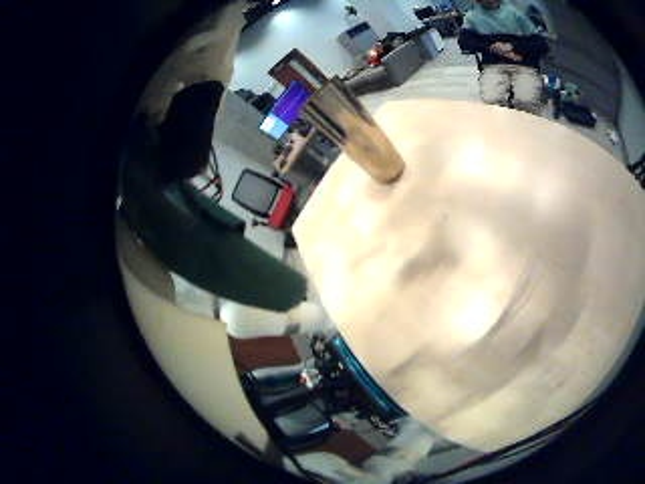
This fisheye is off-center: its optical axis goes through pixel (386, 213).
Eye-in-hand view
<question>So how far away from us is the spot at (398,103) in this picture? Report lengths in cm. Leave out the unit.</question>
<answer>57.6</answer>
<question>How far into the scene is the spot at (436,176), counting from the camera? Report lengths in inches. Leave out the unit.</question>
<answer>13.8</answer>
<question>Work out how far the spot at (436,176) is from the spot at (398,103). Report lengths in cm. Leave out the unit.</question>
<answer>46.0</answer>
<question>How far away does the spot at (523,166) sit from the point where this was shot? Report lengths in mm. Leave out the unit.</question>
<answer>244</answer>
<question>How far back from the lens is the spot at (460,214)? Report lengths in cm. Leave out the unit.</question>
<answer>28.8</answer>
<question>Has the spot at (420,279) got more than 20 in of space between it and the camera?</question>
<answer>No.</answer>
